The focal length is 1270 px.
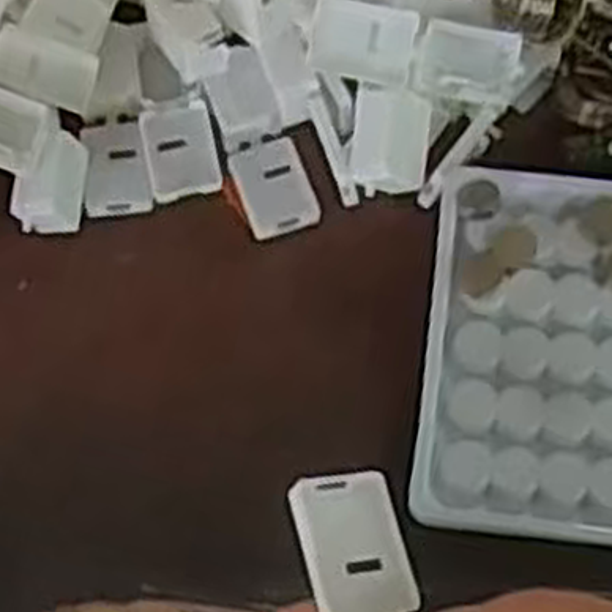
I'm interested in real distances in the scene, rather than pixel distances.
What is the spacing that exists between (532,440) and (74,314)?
13.0cm

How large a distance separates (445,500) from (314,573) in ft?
0.29

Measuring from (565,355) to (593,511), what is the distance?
4.0 cm

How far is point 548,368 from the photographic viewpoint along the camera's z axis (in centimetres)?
31.9

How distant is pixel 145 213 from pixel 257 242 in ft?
0.11

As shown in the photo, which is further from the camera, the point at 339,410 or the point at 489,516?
the point at 339,410

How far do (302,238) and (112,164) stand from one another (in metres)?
0.06

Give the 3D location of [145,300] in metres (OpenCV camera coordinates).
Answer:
(-0.045, -0.001, 0.352)

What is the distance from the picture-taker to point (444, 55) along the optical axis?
0.34 m

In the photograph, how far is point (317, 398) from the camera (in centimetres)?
34.3

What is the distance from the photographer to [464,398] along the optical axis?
12.46 inches

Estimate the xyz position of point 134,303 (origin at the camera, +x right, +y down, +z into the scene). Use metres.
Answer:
(-0.048, -0.001, 0.352)

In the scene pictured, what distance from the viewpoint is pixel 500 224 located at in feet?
1.09

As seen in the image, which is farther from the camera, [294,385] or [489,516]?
[294,385]

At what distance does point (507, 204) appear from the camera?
0.33 m

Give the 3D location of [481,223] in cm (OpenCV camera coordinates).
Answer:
(4.5, -2.1, 33.2)

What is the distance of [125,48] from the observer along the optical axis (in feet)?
1.21

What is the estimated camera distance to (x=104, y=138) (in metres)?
0.36

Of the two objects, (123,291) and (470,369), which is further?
(123,291)

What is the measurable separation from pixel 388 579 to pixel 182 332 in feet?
0.45

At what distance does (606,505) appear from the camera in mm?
306
